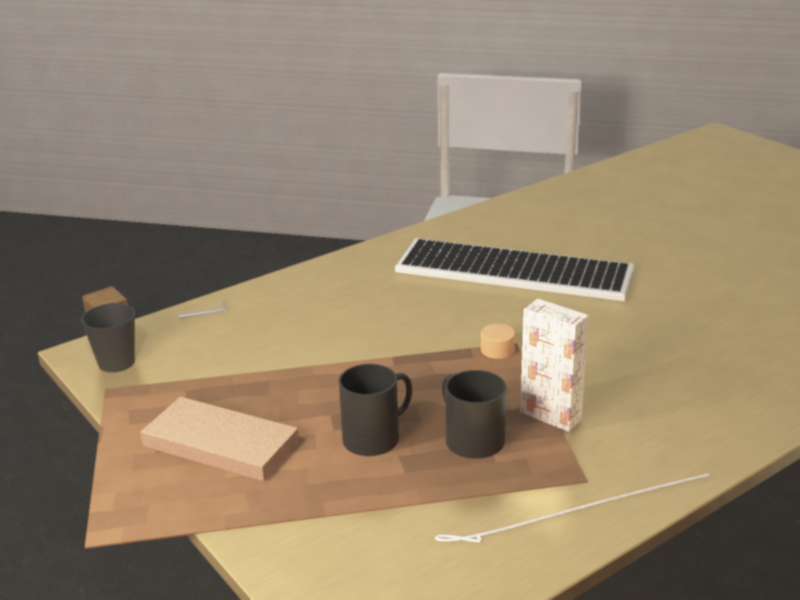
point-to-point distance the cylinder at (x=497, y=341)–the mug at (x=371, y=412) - 1.1 feet.
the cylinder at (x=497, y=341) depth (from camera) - 5.8 feet.
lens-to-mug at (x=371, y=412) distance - 5.0 feet.
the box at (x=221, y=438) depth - 5.1 feet.
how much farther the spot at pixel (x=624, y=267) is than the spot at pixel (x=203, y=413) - 1.3 feet.
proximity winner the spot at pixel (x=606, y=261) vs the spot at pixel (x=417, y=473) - The spot at pixel (x=417, y=473).
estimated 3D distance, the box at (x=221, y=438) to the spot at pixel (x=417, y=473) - 0.9 feet.
